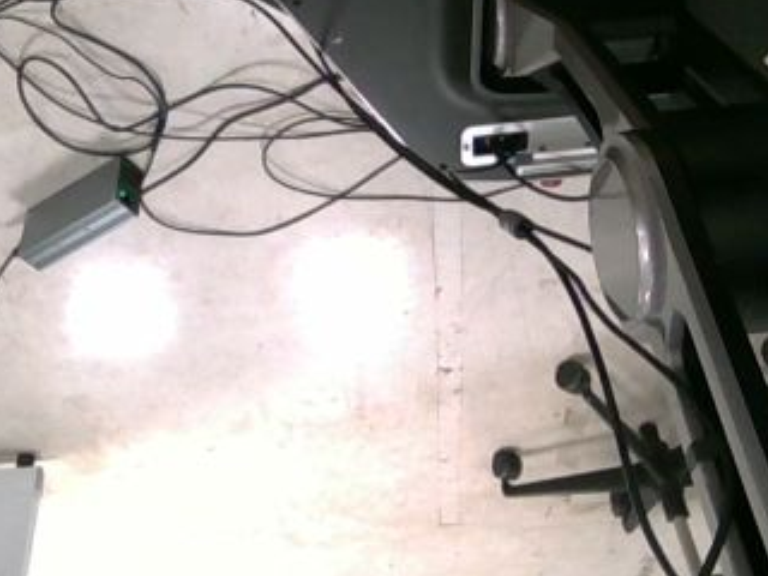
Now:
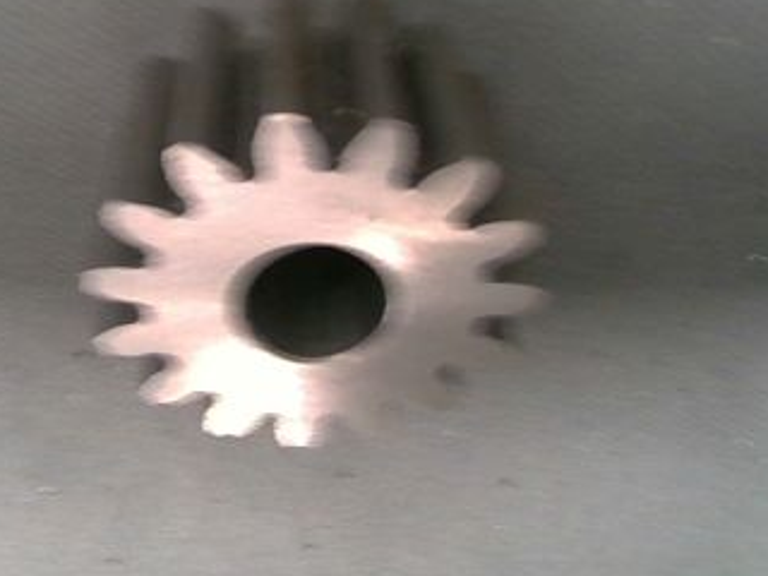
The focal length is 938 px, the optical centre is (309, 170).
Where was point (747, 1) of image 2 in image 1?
out of view
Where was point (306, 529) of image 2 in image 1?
out of view
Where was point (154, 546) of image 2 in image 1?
out of view
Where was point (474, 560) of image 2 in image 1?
out of view
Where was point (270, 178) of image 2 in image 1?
out of view
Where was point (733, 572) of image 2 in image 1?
out of view
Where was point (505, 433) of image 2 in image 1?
out of view
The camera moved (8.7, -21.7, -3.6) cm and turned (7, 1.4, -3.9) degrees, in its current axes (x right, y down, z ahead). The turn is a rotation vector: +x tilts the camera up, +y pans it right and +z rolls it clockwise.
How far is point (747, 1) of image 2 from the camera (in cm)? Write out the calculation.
Same point in image 1: out of view, so can't triangulate
Depth by eye ~ 9.7 cm
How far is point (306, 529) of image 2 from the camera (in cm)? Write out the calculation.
Same point in image 1: out of view, so can't triangulate
Depth by eye ~ 15.1 cm
